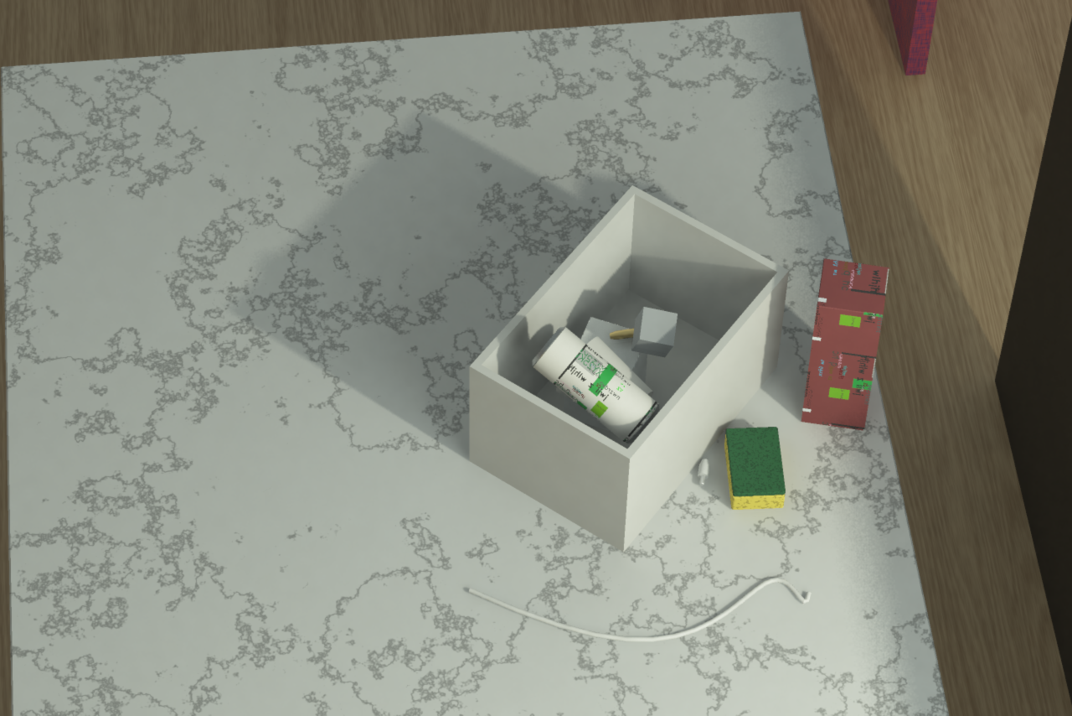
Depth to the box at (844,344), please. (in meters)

3.50 metres.

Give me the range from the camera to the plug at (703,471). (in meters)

3.57 metres.

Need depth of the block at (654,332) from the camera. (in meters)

3.52 metres.

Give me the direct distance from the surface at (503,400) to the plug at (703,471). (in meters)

0.25 metres.

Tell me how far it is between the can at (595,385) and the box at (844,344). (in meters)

0.28 metres.

